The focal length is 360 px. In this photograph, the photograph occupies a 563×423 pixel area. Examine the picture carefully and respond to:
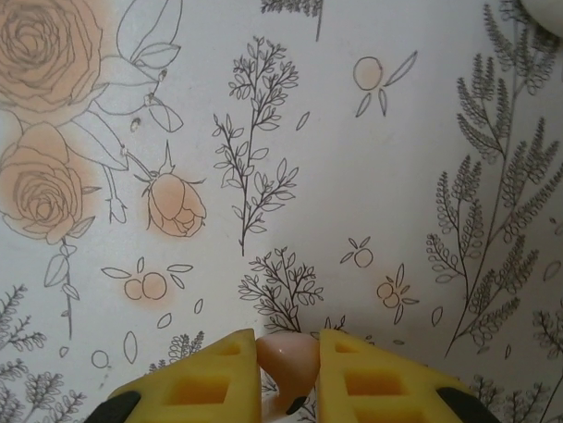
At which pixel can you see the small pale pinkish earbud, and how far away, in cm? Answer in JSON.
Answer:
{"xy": [287, 358], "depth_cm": 8.3}

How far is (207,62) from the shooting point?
9.6 centimetres

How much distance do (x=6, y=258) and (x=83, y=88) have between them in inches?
2.26

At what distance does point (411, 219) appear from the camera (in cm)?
10.6

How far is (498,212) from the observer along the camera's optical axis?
0.344 ft

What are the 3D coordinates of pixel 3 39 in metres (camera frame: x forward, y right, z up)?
(0.095, -0.074, 0.046)

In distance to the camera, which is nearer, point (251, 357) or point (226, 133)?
point (251, 357)

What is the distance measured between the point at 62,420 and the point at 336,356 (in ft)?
0.345

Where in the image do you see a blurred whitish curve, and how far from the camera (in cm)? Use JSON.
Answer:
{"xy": [553, 6], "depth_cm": 8.2}

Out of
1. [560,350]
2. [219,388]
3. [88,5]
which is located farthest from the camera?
[560,350]

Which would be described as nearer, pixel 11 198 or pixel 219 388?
pixel 219 388

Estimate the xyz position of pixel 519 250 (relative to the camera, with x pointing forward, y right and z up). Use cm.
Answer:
(10.7, 7.2, -1.2)

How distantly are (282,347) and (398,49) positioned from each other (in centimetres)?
8.2

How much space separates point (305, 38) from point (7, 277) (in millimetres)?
113

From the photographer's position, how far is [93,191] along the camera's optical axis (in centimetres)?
10.4

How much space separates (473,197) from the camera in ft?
0.341

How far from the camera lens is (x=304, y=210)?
0.105 metres

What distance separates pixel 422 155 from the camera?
102 millimetres

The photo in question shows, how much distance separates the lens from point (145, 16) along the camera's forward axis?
0.094 m
